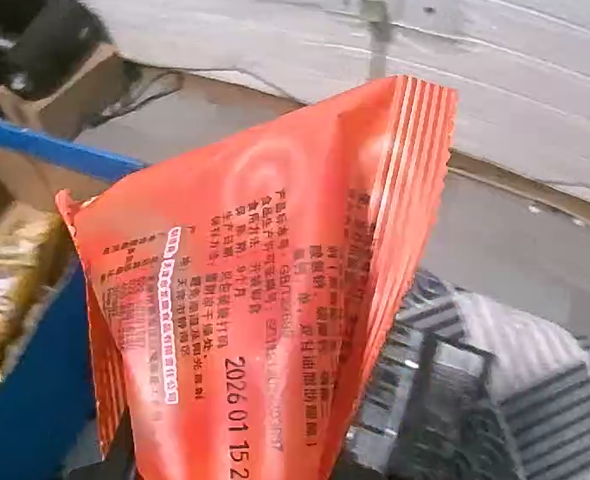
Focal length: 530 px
Let me know the depth of pixel column 156, row 243.
Answer: 0.105 m.
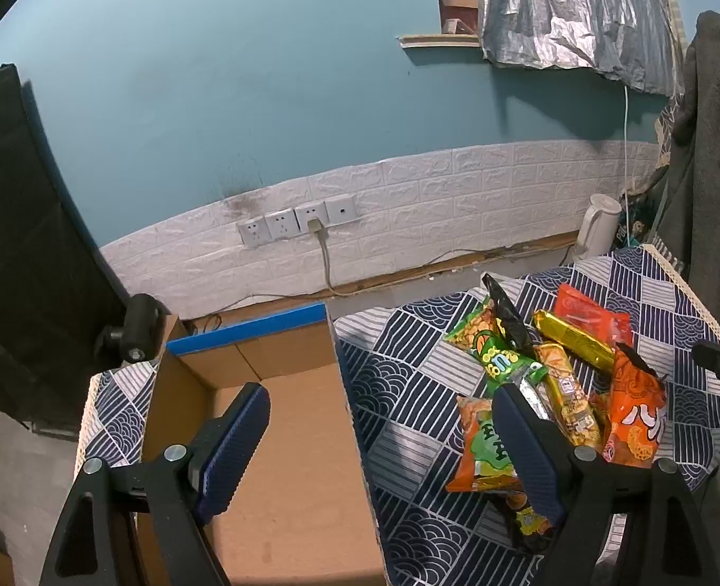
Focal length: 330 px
Let me know the depth of pixel column 434, row 112.
Answer: 0.721 m.
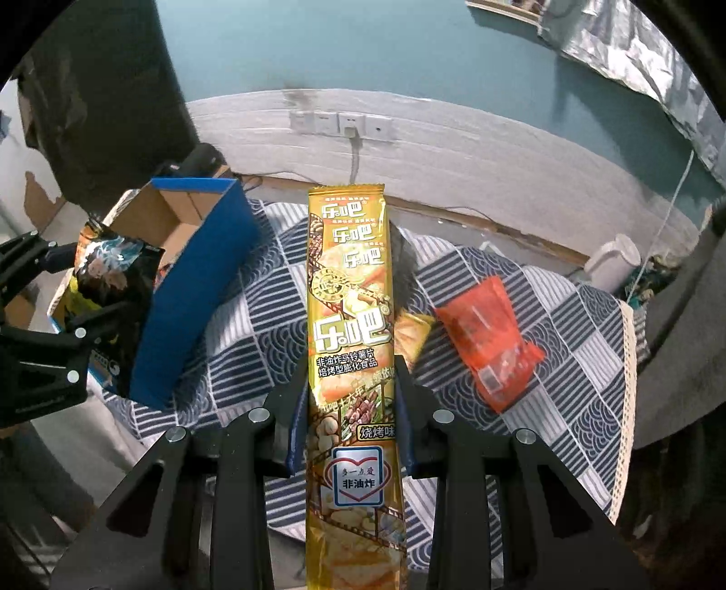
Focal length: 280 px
Let me know the depth of pixel column 477, row 154.
Answer: 0.677 m.
